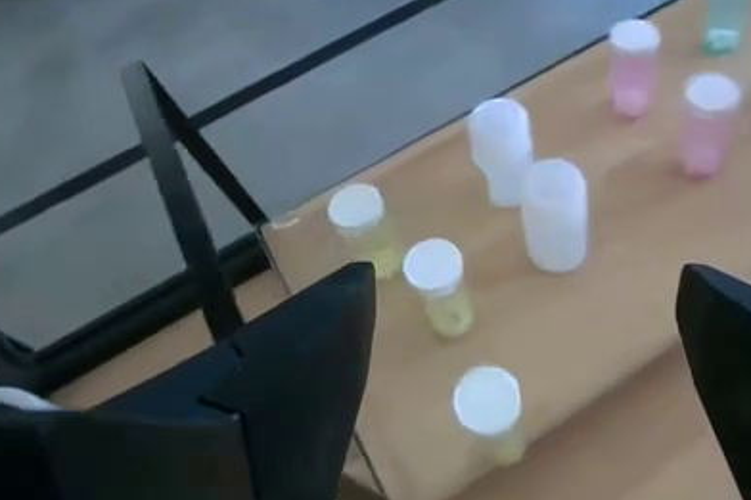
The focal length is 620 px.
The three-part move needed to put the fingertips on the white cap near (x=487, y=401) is 0.3 centimetres left, 10.3 centimetres down and 10.3 centimetres forward.
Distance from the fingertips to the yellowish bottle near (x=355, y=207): 21.1 centimetres.
